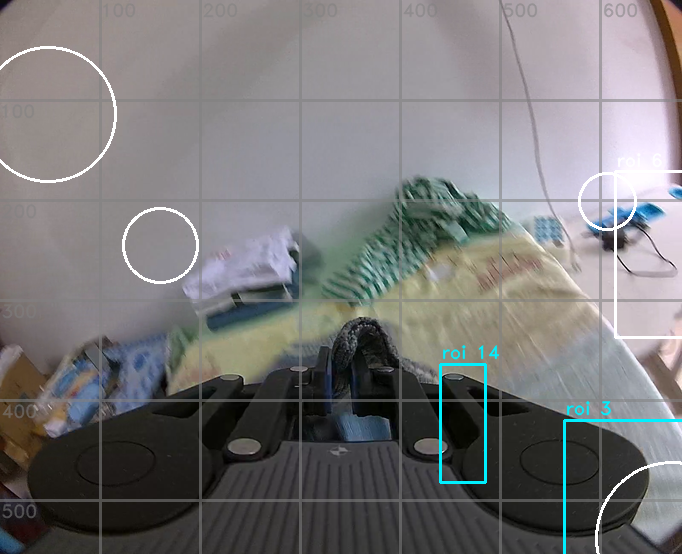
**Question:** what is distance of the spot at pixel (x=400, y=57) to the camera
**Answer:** 58.0 centimetres

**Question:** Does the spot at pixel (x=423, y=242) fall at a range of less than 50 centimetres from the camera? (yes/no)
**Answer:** no

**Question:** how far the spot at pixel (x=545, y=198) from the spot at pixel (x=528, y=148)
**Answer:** 15.7 centimetres

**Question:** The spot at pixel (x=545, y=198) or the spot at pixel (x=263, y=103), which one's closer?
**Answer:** the spot at pixel (x=263, y=103)

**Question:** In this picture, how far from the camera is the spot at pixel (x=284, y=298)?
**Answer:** 67.0 centimetres

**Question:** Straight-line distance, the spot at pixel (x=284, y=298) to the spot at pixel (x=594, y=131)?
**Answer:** 96.6 centimetres

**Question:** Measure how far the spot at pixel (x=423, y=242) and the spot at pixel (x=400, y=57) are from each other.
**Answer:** 42.5 centimetres

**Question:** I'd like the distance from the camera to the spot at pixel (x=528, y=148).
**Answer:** 66.7 centimetres

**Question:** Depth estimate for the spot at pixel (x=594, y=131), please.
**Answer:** 61.7 centimetres

